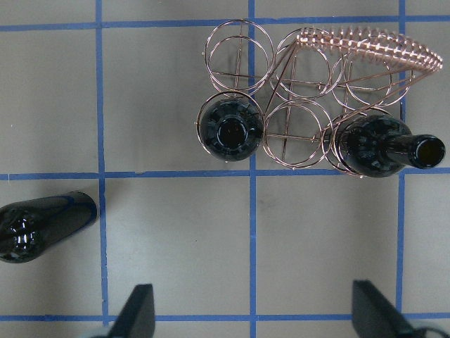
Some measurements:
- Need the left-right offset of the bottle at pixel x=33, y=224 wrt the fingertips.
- 235 millimeters left
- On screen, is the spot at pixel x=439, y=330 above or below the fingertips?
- below
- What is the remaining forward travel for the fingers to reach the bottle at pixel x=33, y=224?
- 212 millimeters
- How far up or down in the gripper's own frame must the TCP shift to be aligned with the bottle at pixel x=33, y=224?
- 25 millimeters down
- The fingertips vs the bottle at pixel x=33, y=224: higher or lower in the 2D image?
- lower
